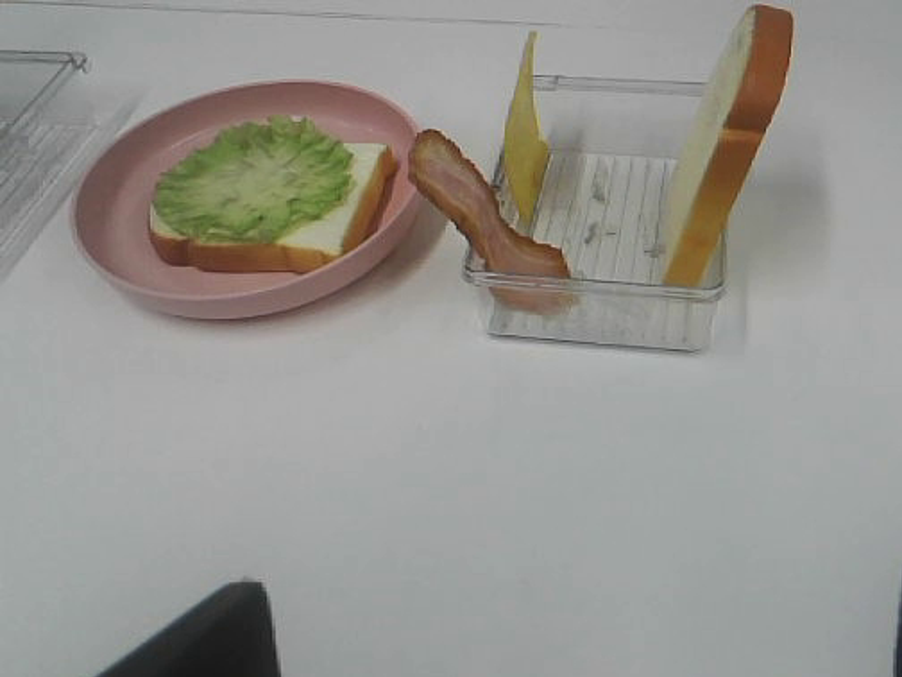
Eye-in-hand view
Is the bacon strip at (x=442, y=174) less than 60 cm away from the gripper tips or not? Yes
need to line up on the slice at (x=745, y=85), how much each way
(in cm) right: 8.4; up: 5.9
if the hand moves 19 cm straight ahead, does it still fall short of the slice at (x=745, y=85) Yes
